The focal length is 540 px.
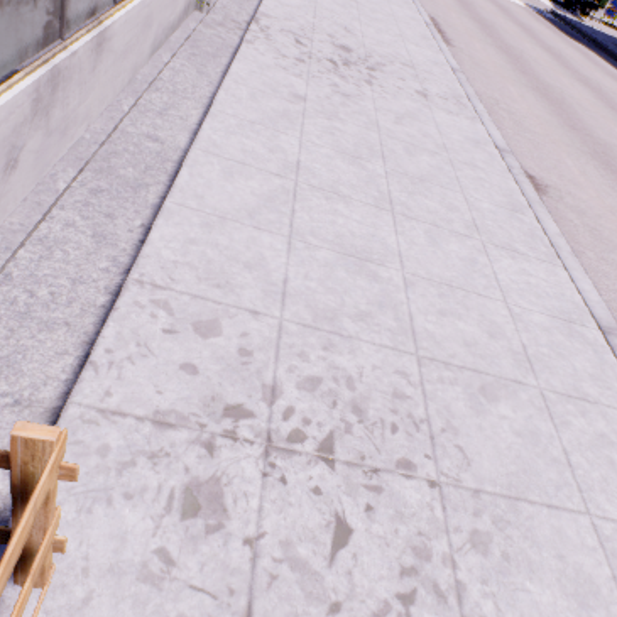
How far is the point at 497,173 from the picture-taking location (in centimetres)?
900

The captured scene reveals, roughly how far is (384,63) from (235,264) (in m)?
9.02

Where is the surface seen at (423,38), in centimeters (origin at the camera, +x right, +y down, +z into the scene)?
(339, -797, 1563)

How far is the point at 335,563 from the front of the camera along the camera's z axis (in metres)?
3.13

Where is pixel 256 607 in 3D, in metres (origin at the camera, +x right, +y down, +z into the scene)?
(-0.27, 1.54, 2.83)

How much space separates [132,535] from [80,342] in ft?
5.04

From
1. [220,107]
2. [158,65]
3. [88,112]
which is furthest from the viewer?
[158,65]

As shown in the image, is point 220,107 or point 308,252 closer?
point 308,252

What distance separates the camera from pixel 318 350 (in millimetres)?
4391

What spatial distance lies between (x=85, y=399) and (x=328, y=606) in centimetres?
187

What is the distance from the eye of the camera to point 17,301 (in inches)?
157

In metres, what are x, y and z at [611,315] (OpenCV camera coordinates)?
(3.69, 0.08, 6.46)

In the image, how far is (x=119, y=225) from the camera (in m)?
4.98

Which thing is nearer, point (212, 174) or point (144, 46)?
point (212, 174)

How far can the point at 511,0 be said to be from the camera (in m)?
38.8

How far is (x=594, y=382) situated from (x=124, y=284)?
14.8 feet

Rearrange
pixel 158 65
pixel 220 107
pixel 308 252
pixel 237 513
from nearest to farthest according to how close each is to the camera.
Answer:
pixel 237 513, pixel 308 252, pixel 220 107, pixel 158 65

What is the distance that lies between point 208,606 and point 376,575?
97 cm

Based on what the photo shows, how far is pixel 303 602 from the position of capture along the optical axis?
2920mm

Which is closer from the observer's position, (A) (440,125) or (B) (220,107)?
(B) (220,107)

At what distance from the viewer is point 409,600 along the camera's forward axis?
10.2ft

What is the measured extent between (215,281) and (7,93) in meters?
2.03

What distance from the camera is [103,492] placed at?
9.90 feet
